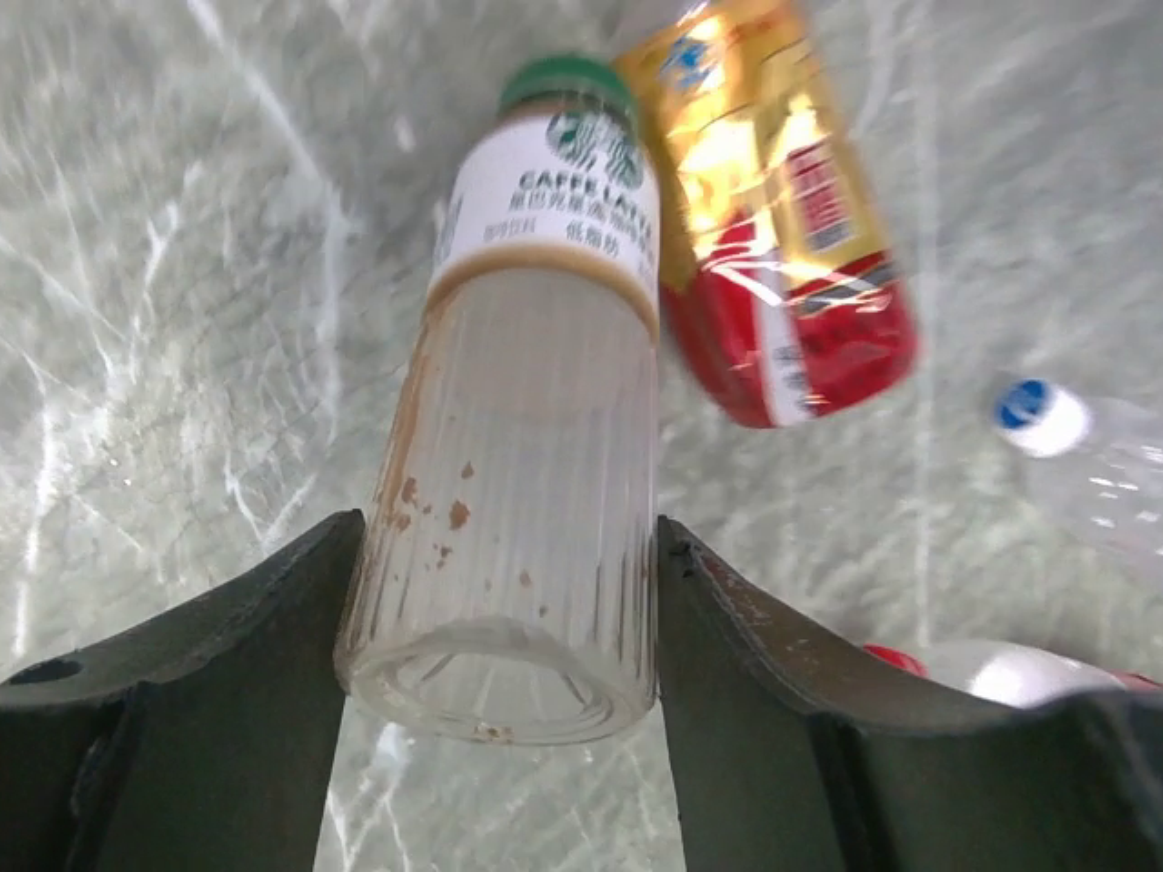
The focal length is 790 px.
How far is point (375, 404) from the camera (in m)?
0.277
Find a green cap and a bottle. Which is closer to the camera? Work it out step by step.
Green cap: pixel (562, 73), depth: about 20.2 cm
Bottle: pixel (1123, 482), depth: about 34.3 cm
Compare the depths: 20.2 < 34.3
Closer: green cap
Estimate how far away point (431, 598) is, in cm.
11.4
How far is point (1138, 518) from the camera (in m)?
0.349
